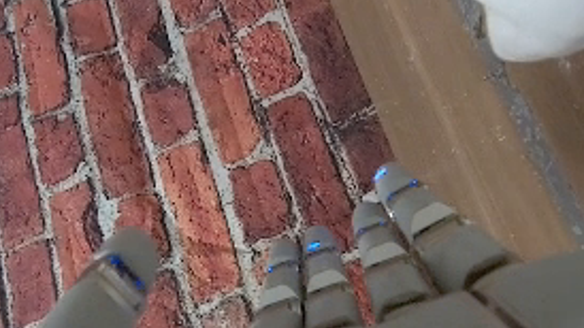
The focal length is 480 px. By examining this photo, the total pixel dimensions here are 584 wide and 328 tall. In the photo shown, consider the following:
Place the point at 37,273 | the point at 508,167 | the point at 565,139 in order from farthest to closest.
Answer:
the point at 37,273 > the point at 508,167 > the point at 565,139

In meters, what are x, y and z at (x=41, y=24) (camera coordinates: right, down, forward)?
(-0.348, -0.175, 0.653)

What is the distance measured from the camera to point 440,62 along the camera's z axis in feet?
1.099

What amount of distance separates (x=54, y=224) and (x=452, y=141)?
0.450 m

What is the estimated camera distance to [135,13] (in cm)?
64.5

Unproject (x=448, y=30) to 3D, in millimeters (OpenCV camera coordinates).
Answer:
(93, -73, 305)

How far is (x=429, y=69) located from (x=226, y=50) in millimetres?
318

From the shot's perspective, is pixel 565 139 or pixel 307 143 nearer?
pixel 565 139

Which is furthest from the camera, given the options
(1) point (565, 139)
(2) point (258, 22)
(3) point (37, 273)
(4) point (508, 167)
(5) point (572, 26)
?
(2) point (258, 22)

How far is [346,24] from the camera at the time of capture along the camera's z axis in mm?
558

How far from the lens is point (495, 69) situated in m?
0.266

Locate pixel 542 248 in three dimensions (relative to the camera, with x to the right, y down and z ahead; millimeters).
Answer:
(138, 44, 274)

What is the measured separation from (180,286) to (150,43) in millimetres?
299

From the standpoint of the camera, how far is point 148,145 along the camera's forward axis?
0.575 meters

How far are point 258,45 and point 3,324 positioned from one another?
42.8 centimetres

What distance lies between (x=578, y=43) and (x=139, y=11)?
0.583 m

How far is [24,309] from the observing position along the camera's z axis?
0.514 metres

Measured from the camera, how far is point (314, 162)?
1.793 ft

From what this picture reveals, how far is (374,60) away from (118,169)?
1.038ft

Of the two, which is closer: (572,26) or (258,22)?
(572,26)

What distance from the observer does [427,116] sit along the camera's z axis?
1.280 feet

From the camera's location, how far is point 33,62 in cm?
62.9
